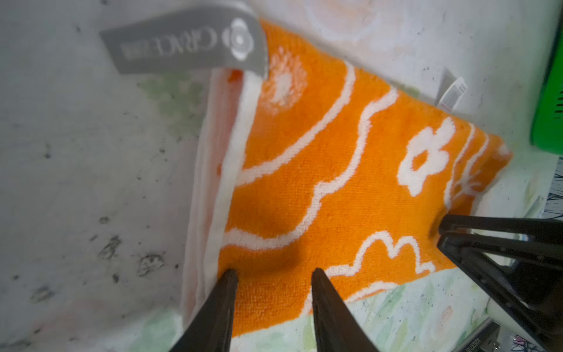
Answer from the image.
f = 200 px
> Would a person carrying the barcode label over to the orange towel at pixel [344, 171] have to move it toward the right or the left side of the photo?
left
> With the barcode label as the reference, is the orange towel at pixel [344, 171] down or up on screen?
down
